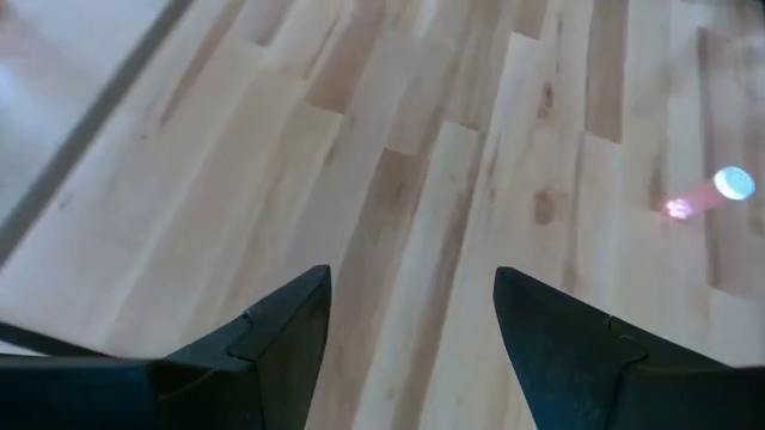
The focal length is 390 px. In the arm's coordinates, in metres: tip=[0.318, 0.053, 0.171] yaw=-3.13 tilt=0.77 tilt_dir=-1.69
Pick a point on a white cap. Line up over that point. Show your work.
White cap: at (734, 183)
Where the gripper would land: (367, 347)
Offset right in the picture ~ 0.281 m
Offset up in the picture ~ 0.120 m
Picture right, in the arm's axes = (cos(yaw), sin(yaw)) = (cos(-3.13), sin(-3.13)) = (-1.000, -0.012)
Picture up, in the arm's axes = (-sin(yaw), cos(yaw)) = (0.012, -1.000)
Move = offset right * picture right + offset up * picture up = 0.281 * (-1.000, -0.012) + 0.120 * (0.012, -1.000) = (-0.280, -0.123) m
New position = tip + move = (0.318, 0.053) + (-0.280, -0.123) = (0.038, -0.070) m
Length of the move = sqrt((-0.280)**2 + (-0.123)**2) = 0.306 m
Already lined up (within 0.02 m)? 0.306 >= 0.02, so no
